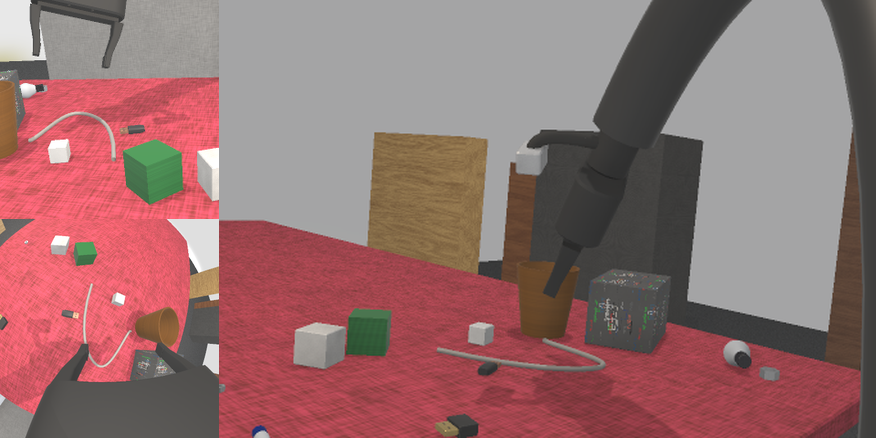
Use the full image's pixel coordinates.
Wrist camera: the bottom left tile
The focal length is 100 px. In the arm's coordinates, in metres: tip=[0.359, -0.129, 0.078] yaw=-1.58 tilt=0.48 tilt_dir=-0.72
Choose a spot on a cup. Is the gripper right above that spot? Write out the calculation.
Cup: at (152, 327)
Spot straight below the gripper: (100, 340)
Error right in the picture ≈ 0.087 m
Error up in the picture ≈ 0.030 m
Picture right, in the arm's axes = (cos(yaw), sin(yaw)) = (cos(-1.58), sin(-1.58)) = (-0.009, -1.000)
Picture up, in the arm's axes = (-sin(yaw), cos(yaw)) = (1.000, -0.009)
Move = error right × picture right + error up × picture up = 0.087 × (-0.009, -1.000) + 0.030 × (1.000, -0.009) = (0.029, -0.087) m
Target = tip + move = (0.359, -0.129) + (0.029, -0.087) = (0.388, -0.216) m
Distance to move = √(0.029² + (-0.087)²) = 0.092 m
Lined up (within 0.02 m)? 0.092 ≥ 0.02, so no
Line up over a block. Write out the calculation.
Block: at (84, 253)
Spot straight below the gripper: (100, 340)
Error right in the picture ≈ -0.051 m
Error up in the picture ≈ 0.184 m
Picture right, in the arm's axes = (cos(yaw), sin(yaw)) = (cos(-1.58), sin(-1.58)) = (-0.009, -1.000)
Picture up, in the arm's axes = (-sin(yaw), cos(yaw)) = (1.000, -0.009)
Move = error right × picture right + error up × picture up = -0.051 × (-0.009, -1.000) + 0.184 × (1.000, -0.009) = (0.184, 0.049) m
Target = tip + move = (0.359, -0.129) + (0.184, 0.049) = (0.543, -0.080) m
Distance to move = √(0.184² + 0.049²) = 0.190 m
Lined up already (within 0.02 m)? 0.190 ≥ 0.02, so no
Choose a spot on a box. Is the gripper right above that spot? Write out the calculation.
Box: at (149, 365)
Spot straight below the gripper: (100, 340)
Error right in the picture ≈ 0.096 m
Error up in the picture ≈ -0.056 m
Picture right, in the arm's axes = (cos(yaw), sin(yaw)) = (cos(-1.58), sin(-1.58)) = (-0.009, -1.000)
Picture up, in the arm's axes = (-sin(yaw), cos(yaw)) = (1.000, -0.009)
Move = error right × picture right + error up × picture up = 0.096 × (-0.009, -1.000) + (-0.056) × (1.000, -0.009) = (-0.057, -0.095) m
Target = tip + move = (0.359, -0.129) + (-0.057, -0.095) = (0.302, -0.224) m
Distance to move = √((-0.057)² + (-0.095)²) = 0.111 m
Lined up (within 0.02 m)? 0.111 ≥ 0.02, so no
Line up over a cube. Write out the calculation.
Cube: at (118, 299)
Spot straight below the gripper: (100, 340)
Error right in the picture ≈ 0.034 m
Error up in the picture ≈ 0.090 m
Picture right, in the arm's axes = (cos(yaw), sin(yaw)) = (cos(-1.58), sin(-1.58)) = (-0.009, -1.000)
Picture up, in the arm's axes = (-sin(yaw), cos(yaw)) = (1.000, -0.009)
Move = error right × picture right + error up × picture up = 0.034 × (-0.009, -1.000) + 0.090 × (1.000, -0.009) = (0.090, -0.035) m
Target = tip + move = (0.359, -0.129) + (0.090, -0.035) = (0.449, -0.164) m
Distance to move = √(0.090² + (-0.035)²) = 0.097 m
Lined up already (within 0.02 m)? 0.097 ≥ 0.02, so no
